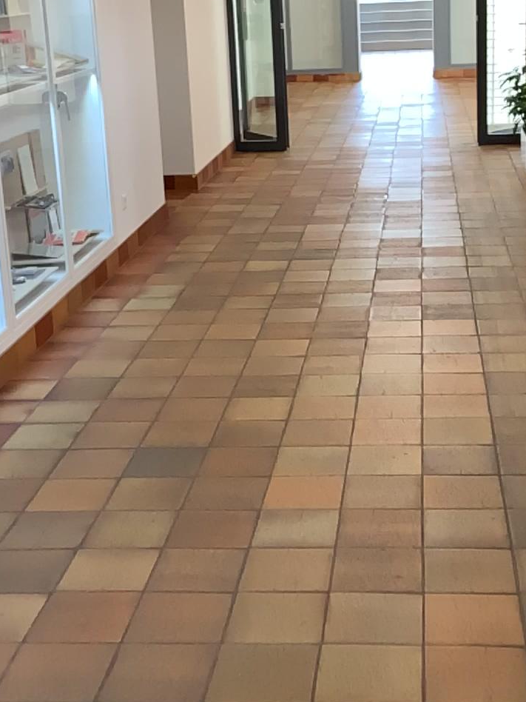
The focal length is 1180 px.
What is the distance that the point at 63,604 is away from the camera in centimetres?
326

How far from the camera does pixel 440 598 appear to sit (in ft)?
10.4

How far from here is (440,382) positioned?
15.3ft

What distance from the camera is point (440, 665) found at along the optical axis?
2.88m

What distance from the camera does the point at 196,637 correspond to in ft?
10.0

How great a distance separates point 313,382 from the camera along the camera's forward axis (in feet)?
15.6

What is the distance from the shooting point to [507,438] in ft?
13.5

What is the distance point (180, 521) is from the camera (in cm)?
368

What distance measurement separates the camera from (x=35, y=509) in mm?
3823
